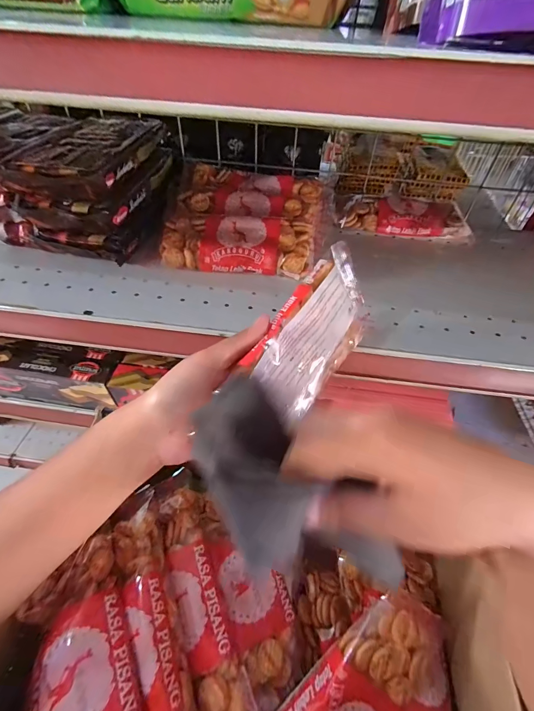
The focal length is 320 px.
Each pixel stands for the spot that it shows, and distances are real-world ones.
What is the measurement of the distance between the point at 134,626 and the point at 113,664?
23 mm

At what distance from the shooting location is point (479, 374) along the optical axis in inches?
11.73

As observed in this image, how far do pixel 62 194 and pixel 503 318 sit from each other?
1.545ft

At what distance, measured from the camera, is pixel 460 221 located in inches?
17.56

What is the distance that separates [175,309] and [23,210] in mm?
192

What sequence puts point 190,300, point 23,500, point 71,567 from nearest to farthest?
point 23,500 < point 71,567 < point 190,300

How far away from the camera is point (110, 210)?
338 millimetres

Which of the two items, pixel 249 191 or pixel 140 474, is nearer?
pixel 140 474

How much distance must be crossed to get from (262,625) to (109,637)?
0.13 metres

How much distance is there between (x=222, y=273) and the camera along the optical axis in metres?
0.37

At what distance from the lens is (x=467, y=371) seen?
29.8cm

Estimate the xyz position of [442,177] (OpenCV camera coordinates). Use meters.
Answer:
(0.327, -0.331, 0.603)

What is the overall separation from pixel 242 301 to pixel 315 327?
0.12 meters

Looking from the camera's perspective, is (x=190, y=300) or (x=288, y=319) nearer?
(x=288, y=319)

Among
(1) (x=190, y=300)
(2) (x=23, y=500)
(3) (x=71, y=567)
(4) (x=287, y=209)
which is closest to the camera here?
(2) (x=23, y=500)

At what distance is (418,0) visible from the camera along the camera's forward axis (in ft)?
1.04

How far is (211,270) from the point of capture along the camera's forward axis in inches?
14.61

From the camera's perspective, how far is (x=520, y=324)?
33.7cm

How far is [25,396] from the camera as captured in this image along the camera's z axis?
46.4 cm

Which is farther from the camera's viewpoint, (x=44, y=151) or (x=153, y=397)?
(x=44, y=151)

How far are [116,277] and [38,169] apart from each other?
0.12 m

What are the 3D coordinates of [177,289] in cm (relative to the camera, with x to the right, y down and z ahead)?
(-9.7, -7.1, 35.3)

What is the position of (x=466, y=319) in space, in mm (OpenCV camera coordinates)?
(207, -38, 337)
